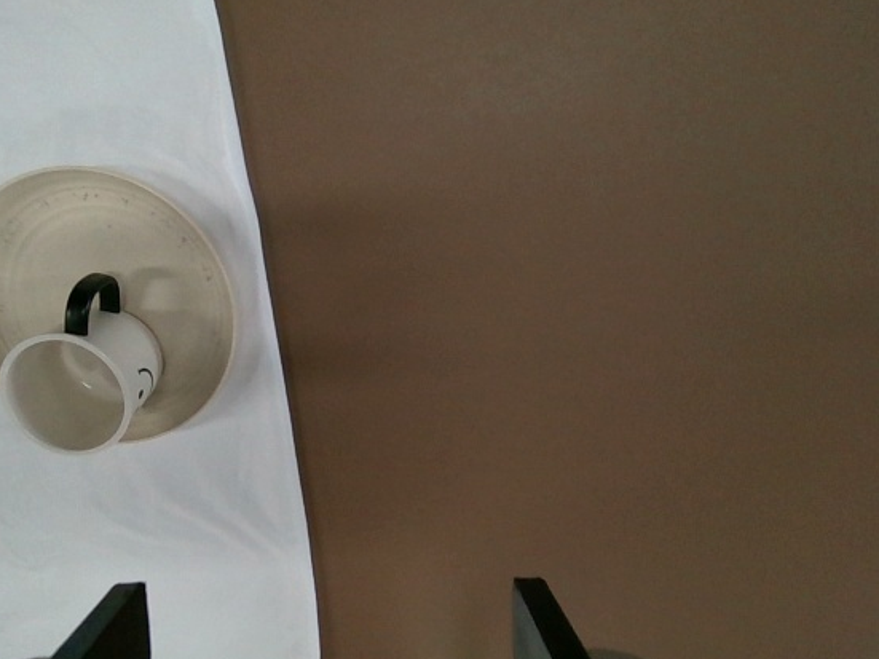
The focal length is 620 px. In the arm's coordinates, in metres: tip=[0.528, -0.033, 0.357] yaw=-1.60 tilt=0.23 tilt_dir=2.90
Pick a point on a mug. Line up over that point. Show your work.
Mug: at (64, 396)
Where the gripper would land: (375, 294)
Gap right in the image ≈ -0.262 m
Gap up in the image ≈ -0.084 m
Image right, in the arm's axes = (cos(yaw), sin(yaw)) = (cos(-1.60), sin(-1.60)) = (-0.029, -1.000)
Image up, in the arm's axes = (-sin(yaw), cos(yaw)) = (1.000, -0.029)
Move = gap right × image right + gap up × image up = -0.262 × (-0.029, -1.000) + (-0.084) × (1.000, -0.029) = (-0.076, 0.264) m
Goal = tip + move = (0.528, -0.033) + (-0.076, 0.264) = (0.452, 0.231) m
Distance to move = √((-0.076)² + 0.264²) = 0.275 m
Lined up already (within 0.02 m)? 0.275 ≥ 0.02, so no
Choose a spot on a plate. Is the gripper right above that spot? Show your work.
Plate: at (168, 259)
Where the gripper would land: (375, 294)
Gap right in the image ≈ -0.164 m
Gap up in the image ≈ 0.030 m
Image right, in the arm's axes = (cos(yaw), sin(yaw)) = (cos(-1.60), sin(-1.60)) = (-0.029, -1.000)
Image up, in the arm's axes = (-sin(yaw), cos(yaw)) = (1.000, -0.029)
Move = gap right × image right + gap up × image up = -0.164 × (-0.029, -1.000) + 0.030 × (1.000, -0.029) = (0.035, 0.163) m
Goal = tip + move = (0.528, -0.033) + (0.035, 0.163) = (0.563, 0.130) m
Distance to move = √(0.035² + 0.163²) = 0.167 m
Lined up (within 0.02 m)? 0.167 ≥ 0.02, so no
